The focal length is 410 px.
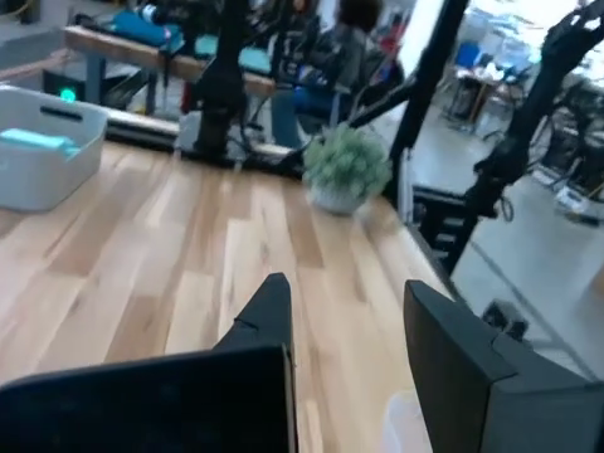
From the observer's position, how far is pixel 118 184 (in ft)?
2.043

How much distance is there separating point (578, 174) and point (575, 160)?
0.551 feet

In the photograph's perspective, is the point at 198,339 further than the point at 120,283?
No

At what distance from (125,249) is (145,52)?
1.398 metres

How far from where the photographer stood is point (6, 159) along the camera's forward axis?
1.545 ft

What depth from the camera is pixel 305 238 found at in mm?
617

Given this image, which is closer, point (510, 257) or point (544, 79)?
point (544, 79)

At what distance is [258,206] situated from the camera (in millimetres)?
670

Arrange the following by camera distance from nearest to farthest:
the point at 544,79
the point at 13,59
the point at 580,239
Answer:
1. the point at 544,79
2. the point at 13,59
3. the point at 580,239

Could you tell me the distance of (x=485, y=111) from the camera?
14.894 ft

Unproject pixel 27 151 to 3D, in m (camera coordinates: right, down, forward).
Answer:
(-0.294, -0.080, 0.469)

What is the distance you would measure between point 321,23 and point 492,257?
2044mm

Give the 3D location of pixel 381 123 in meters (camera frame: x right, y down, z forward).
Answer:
(0.167, -0.212, 0.834)

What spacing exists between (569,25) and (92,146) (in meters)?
0.886

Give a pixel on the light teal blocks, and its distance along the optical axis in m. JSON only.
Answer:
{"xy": [35, 139], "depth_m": 0.543}

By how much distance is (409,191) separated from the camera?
797 mm

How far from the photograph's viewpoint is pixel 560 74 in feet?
2.616

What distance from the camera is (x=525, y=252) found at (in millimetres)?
3206
